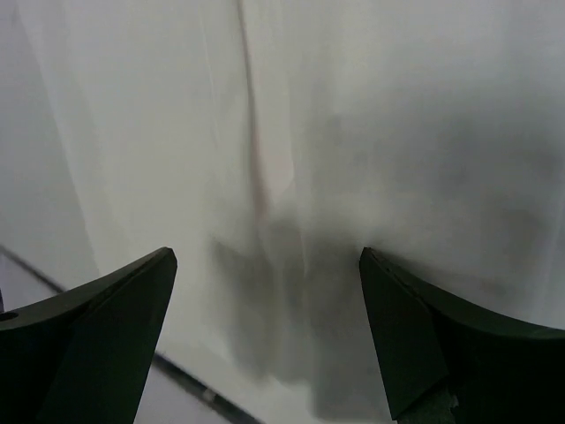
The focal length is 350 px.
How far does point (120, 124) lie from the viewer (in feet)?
0.635

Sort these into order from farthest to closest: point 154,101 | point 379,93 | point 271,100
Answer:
1. point 154,101
2. point 271,100
3. point 379,93

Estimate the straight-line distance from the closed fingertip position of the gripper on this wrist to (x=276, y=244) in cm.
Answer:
2.1

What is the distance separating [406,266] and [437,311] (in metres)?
0.062

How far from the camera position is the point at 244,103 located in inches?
5.97

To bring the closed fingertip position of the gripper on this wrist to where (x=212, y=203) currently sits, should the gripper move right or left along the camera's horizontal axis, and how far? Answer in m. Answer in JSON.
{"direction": "left", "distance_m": 0.030}

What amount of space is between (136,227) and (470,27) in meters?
0.199

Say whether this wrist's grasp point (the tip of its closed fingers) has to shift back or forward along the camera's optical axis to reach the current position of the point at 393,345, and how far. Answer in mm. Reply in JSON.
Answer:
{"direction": "back", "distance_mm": 41}

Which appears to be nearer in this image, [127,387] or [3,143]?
[127,387]

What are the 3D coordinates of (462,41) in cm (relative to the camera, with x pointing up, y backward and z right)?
(5.5, -10.8, 5.6)

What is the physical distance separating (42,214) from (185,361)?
16.1cm

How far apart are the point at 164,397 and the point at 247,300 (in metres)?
0.141

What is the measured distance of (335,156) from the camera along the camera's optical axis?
14.0 cm

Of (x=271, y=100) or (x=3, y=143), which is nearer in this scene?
(x=271, y=100)

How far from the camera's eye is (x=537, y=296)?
122mm

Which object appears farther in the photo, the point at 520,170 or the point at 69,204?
the point at 69,204

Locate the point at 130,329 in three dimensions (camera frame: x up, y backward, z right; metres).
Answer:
(-0.034, -0.105, -0.047)

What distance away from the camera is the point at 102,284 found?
0.099 m

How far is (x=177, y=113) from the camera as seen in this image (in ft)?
0.561

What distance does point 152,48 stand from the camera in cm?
16.5

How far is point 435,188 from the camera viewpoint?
126 mm

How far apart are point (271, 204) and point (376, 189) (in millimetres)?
50

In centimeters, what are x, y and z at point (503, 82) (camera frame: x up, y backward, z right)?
(4.2, -10.6, 6.9)

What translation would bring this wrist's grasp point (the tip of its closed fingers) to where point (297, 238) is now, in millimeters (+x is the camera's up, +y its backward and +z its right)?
(7, -13, 13)

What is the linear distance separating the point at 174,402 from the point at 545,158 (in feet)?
0.917

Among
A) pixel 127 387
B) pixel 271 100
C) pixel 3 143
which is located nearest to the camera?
pixel 127 387

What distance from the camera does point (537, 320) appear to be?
0.125 metres
